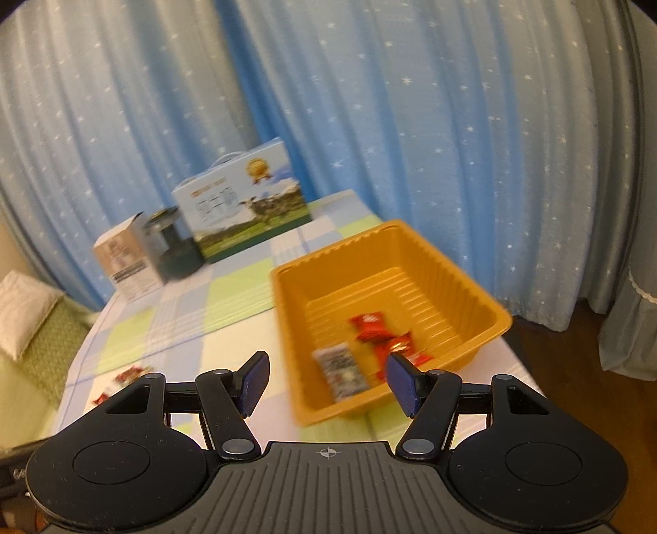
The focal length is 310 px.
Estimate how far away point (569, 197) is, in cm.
71.4
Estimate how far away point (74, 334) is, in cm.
102.4
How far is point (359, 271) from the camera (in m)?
0.46
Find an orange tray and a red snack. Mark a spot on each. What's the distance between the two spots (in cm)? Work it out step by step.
Orange tray: pixel (386, 269), depth ≈ 47.0 cm
Red snack: pixel (373, 327), depth ≈ 34.8 cm
Gap in the image plane ≈ 8.2 cm
Depth gap = 47.0 − 34.8 = 12.2 cm
Total distance = √(gap in the image plane² + depth gap²) = √(8.2² + 12.2²) = 14.7 cm
